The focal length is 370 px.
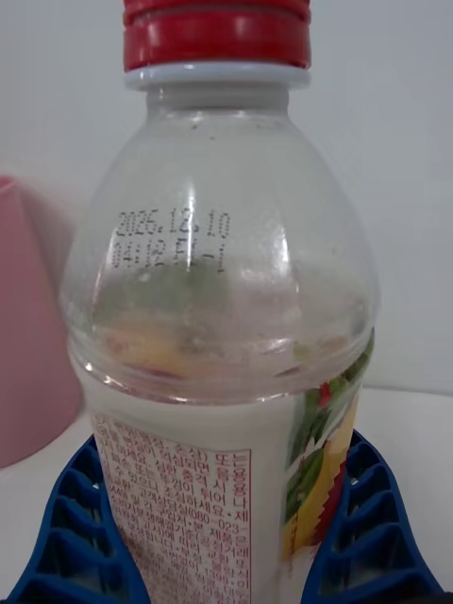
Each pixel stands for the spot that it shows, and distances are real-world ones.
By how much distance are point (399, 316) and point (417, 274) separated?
44mm

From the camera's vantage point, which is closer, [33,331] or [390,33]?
[390,33]

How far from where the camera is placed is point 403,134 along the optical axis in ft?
0.86

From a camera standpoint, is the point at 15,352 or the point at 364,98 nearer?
the point at 364,98

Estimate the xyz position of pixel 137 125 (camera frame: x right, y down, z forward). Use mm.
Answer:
(-70, -148, 304)

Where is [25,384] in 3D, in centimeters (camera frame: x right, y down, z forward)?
(-16.9, 6.9, 31.7)

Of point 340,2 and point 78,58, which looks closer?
point 340,2

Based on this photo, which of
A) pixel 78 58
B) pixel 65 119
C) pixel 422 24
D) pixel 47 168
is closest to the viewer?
pixel 422 24

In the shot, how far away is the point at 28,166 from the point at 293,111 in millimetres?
246

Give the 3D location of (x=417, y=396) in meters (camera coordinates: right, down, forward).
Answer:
(0.195, 0.092, 0.368)

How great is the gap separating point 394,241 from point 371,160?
0.07m

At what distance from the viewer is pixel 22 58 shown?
11.71 inches

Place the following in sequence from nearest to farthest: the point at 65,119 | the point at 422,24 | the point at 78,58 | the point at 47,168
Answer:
the point at 422,24 → the point at 78,58 → the point at 65,119 → the point at 47,168

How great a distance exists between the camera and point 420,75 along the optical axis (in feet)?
0.80

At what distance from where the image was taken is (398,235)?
0.977 ft

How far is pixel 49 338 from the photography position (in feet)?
1.08

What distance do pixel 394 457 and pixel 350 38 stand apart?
32.0 cm

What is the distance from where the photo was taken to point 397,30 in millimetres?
235

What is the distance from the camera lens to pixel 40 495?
1.017 feet

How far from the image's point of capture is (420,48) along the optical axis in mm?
237

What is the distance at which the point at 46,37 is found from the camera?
28.5 centimetres

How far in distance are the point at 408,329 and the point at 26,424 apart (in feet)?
1.16

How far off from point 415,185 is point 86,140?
0.27m
